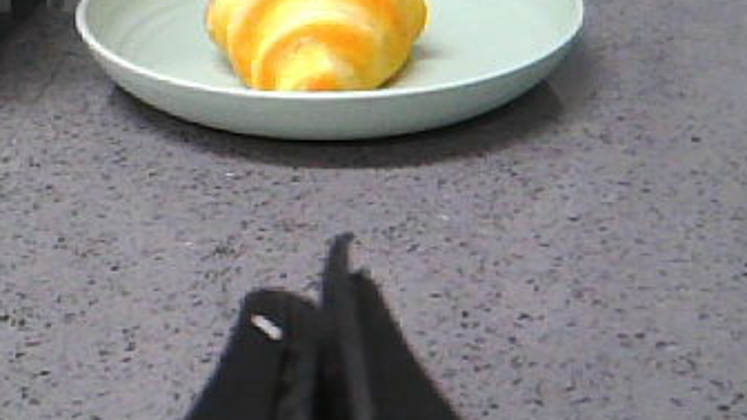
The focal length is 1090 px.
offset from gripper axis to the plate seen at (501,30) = Right by 80 mm, then down by 72 mm.
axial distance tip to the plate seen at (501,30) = 332 mm.
